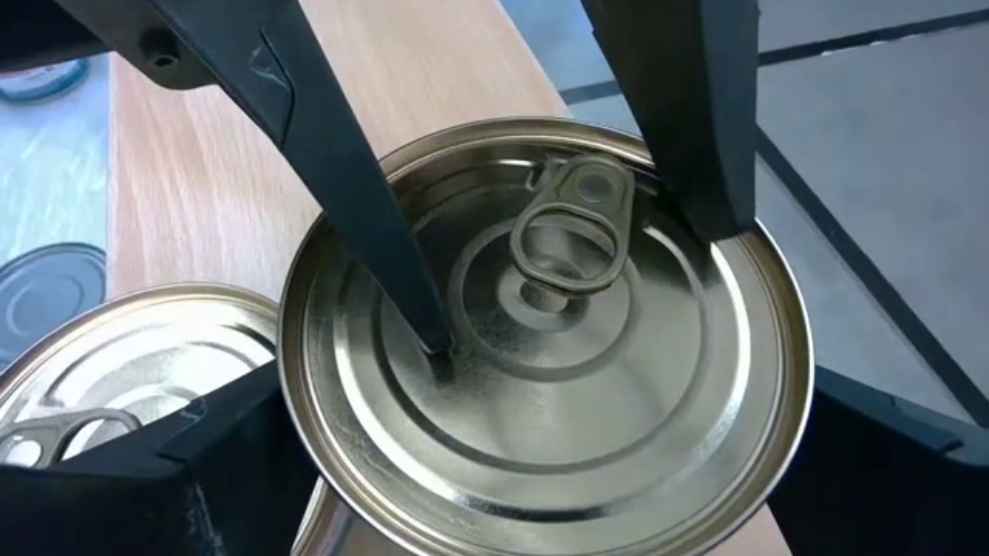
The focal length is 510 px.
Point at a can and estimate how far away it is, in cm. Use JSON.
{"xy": [592, 434], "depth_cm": 7.7}
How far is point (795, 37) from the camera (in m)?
1.82
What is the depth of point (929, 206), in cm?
143.1
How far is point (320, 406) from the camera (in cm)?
7.8
